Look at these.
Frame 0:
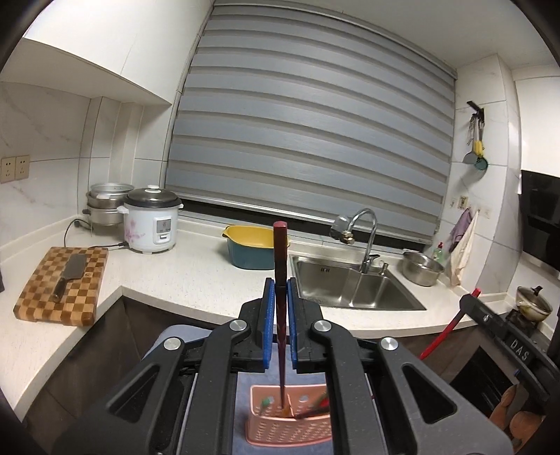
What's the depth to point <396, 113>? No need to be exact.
971 millimetres
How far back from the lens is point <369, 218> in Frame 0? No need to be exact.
1128 millimetres
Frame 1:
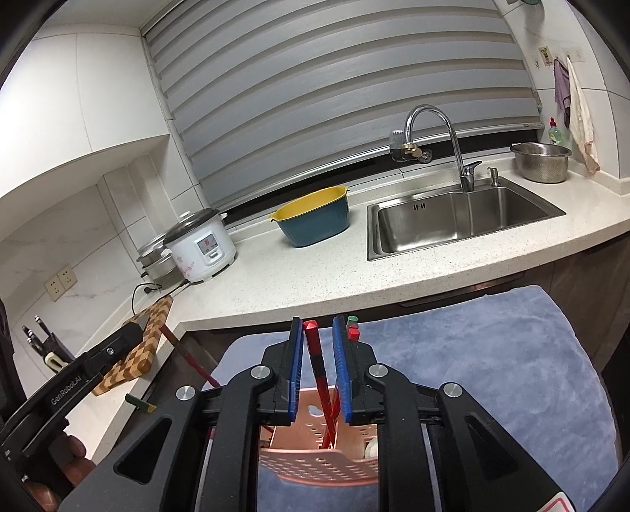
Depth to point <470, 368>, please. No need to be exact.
272 millimetres
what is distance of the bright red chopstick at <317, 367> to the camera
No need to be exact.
132 millimetres
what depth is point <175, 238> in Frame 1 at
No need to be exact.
752 millimetres
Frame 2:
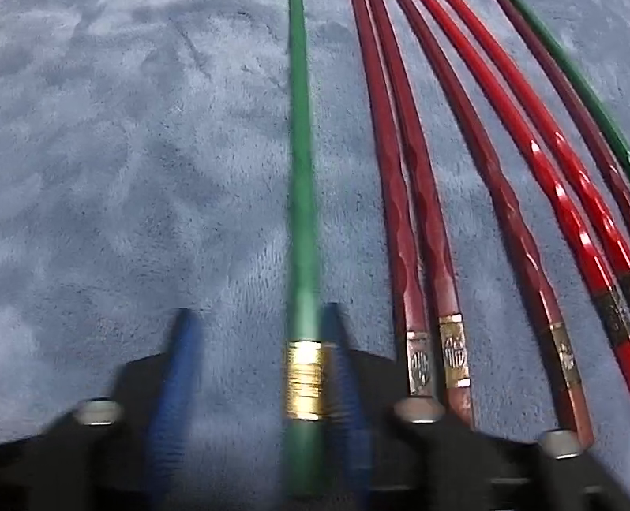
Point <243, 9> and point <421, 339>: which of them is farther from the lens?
Point <243, 9>
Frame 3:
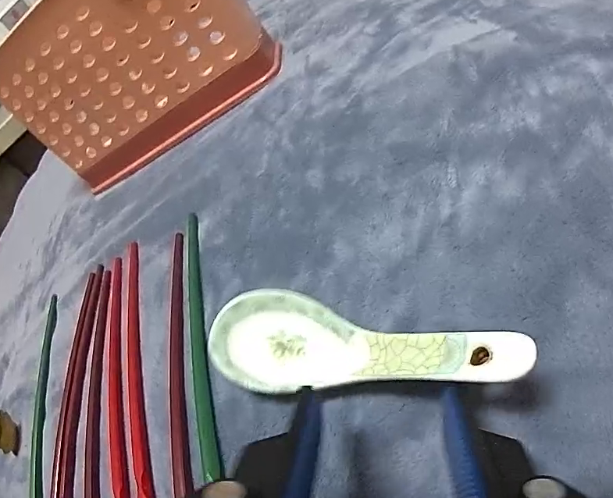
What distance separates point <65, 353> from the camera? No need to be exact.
259 millimetres
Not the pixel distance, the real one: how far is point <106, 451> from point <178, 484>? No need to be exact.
59 millimetres
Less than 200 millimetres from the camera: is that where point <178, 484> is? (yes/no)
Yes
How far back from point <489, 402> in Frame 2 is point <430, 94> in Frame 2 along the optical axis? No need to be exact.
47 millimetres
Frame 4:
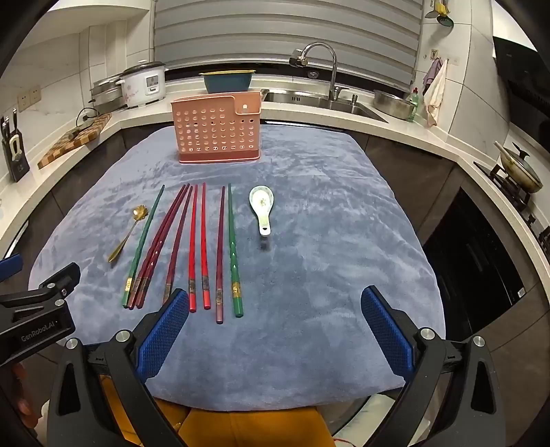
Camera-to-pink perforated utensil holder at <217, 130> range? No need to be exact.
383 millimetres
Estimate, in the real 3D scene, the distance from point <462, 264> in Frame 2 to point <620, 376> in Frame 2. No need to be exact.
68 millimetres
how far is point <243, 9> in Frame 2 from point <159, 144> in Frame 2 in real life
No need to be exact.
76 millimetres
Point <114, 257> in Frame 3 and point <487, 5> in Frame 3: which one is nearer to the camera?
Point <487, 5> in Frame 3
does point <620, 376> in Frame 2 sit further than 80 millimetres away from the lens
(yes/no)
Yes
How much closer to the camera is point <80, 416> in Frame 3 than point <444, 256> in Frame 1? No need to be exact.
230 millimetres
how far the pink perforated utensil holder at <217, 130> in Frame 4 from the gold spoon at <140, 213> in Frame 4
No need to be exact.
221 millimetres
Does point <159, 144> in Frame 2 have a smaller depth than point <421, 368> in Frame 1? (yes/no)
Yes
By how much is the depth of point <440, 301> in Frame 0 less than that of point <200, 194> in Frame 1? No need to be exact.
298 millimetres
